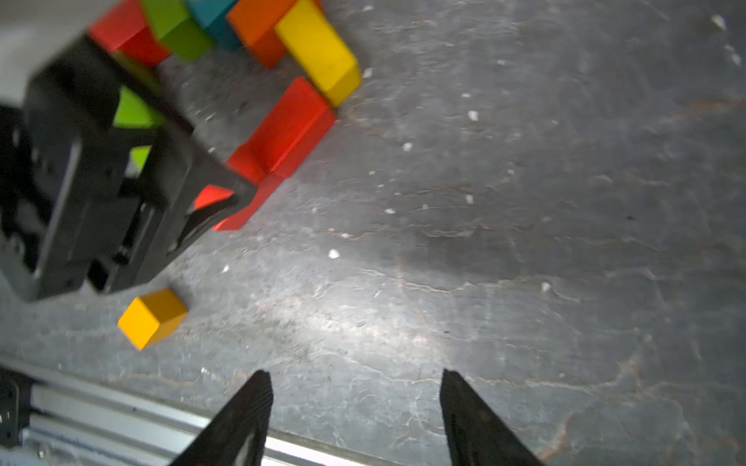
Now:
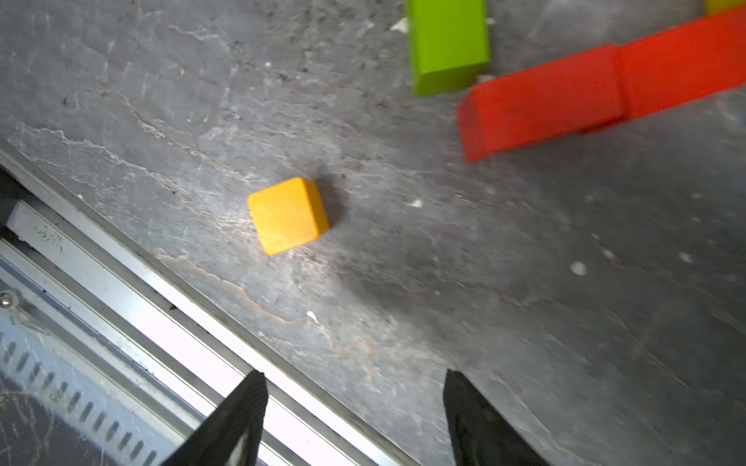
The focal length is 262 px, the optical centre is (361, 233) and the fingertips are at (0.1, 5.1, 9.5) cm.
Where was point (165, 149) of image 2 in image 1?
[90, 313]
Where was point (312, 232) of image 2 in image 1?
[155, 324]
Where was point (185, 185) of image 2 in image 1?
[107, 329]
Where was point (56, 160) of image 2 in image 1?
[41, 351]
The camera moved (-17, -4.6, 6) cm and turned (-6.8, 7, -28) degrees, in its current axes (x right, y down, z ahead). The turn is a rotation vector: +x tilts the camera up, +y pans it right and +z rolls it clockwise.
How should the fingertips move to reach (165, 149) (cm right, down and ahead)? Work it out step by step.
Match in image 1: (90, 313)
Lens distortion: small
With the camera's turn undone = (90, 313) rotated by (6.8, -7, 28) degrees = (14, 126)
Disparity in x = 14 − 165 = -151 px
Pixels from centre = 14 − 361 = -347 px
Depth = (focal length × move right − pixels from centre × move ahead) ÷ disparity = (262 × (-17) − (-347) × 6) ÷ (-151) = (-4454 − (-2082)) ÷ (-151) = -2372 ÷ (-151) = 15.7 cm
Right of the camera ≈ -11.8 cm
Down from the camera ≈ -4.7 cm
Offset = (right, down, depth) − fingertips = (-11.8, -4.7, 15.7) − (0.1, 5.1, 9.5) = (-11.9, -9.8, 6.2) cm
Would closing now pinch that exact spot? no
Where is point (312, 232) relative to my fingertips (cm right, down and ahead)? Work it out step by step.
Match in image 1: (155, 324)
Lens distortion: small
With the camera's turn undone = (155, 324) rotated by (6.8, -7, 28) degrees = (87, 175)
Disparity in x = 87 − 312 = -225 px
Pixels from centre = 87 − 361 = -274 px
Depth = (focal length × move right − pixels from centre × move ahead) ÷ disparity = (262 × (-17) − (-274) × 6) ÷ (-225) = (-4454 − (-1644)) ÷ (-225) = -2810 ÷ (-225) = 12.5 cm
Right of the camera = (x − centre x) × depth ÷ focal length = (312 − 361) × 12.5 ÷ 262 = -2.3 cm
Down from the camera = (y − centre y) × depth ÷ focal length = (232 − 233) × 12.5 ÷ 262 = 0.0 cm
Offset = (right, down, depth) − fingertips = (-2.3, 0.0, 12.5) − (0.1, 5.1, 9.5) = (-2.4, -5.1, 3.0) cm
Would closing now pinch that exact spot? no
